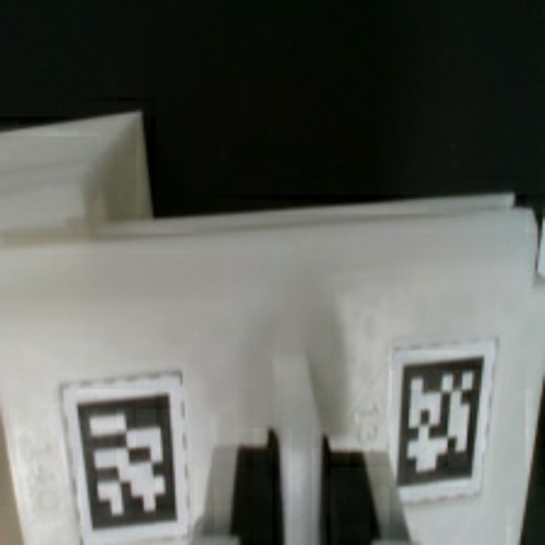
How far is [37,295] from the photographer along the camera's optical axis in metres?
0.10

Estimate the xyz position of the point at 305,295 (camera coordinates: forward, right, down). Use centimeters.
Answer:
(11.2, 0.8, 0.5)

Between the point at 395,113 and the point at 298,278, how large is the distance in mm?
57

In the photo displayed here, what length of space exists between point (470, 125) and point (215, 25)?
95 millimetres

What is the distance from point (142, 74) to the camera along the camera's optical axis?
126 mm

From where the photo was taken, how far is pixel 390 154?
0.14 meters

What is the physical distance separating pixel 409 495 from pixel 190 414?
75mm

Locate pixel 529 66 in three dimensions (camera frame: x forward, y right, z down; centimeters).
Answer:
(14.2, 9.3, -4.2)

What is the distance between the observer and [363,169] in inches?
5.59

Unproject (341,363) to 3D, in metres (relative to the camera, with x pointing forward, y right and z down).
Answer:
(0.118, 0.020, 0.017)

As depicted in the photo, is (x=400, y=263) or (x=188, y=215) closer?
(x=400, y=263)

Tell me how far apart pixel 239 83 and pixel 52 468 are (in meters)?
0.09

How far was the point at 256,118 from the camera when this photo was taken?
13.4cm

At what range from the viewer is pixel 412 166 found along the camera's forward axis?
0.14m

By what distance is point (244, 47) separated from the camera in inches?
5.07

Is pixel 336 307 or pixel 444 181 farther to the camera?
pixel 444 181

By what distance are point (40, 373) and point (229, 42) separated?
8.0cm

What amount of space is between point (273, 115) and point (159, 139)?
0.04 meters

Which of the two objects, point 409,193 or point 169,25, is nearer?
point 169,25

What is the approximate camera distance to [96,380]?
0.364 feet

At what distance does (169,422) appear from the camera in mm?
116
